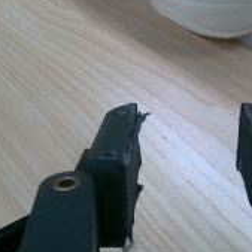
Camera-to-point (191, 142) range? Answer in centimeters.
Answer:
roughly 18 centimeters
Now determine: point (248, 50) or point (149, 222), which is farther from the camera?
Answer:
point (248, 50)
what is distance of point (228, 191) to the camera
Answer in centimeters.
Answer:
roughly 16 centimeters
